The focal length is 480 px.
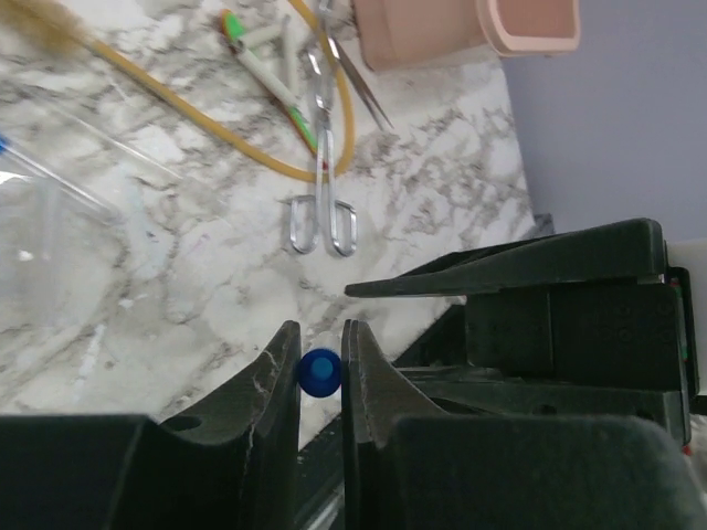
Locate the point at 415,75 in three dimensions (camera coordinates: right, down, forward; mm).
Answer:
(69, -210, 532)

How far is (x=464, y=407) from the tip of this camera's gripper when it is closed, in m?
0.082

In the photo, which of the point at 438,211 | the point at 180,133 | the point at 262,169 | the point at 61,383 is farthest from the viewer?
the point at 438,211

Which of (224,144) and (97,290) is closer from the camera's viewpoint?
(97,290)

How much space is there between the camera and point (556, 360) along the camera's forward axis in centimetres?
19.6

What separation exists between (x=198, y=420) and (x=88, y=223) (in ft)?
0.824

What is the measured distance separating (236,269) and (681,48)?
0.610m

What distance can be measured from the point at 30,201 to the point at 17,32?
91mm

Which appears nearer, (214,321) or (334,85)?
(214,321)

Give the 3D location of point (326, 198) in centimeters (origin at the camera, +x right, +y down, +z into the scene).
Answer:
(-2.4, -5.9, 42.5)

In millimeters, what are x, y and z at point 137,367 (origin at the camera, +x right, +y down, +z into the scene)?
(-137, 65, 300)

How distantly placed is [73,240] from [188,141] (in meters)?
0.102

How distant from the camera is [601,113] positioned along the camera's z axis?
26.59 inches

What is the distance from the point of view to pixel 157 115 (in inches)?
12.32

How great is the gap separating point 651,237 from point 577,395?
0.064 metres

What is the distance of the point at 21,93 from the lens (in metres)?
0.257

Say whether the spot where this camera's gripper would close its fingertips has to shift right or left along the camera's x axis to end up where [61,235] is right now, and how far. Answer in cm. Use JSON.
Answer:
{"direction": "left", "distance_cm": 15.8}

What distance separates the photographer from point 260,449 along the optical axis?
0.060 m

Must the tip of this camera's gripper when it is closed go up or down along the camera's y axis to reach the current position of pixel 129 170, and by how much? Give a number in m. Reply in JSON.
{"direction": "up", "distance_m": 0.080}

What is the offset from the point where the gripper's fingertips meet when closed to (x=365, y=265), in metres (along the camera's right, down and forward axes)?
(0.019, -0.020, 0.314)

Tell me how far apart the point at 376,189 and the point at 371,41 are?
13.9 cm

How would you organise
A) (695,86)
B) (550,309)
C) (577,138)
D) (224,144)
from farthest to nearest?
(577,138)
(695,86)
(224,144)
(550,309)

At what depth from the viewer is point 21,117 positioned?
0.256m

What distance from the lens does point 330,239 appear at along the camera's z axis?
42.8 centimetres

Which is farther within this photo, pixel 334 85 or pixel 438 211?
pixel 438 211

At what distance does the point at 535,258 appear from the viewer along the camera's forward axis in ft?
0.629

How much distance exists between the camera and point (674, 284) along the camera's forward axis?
0.575 feet
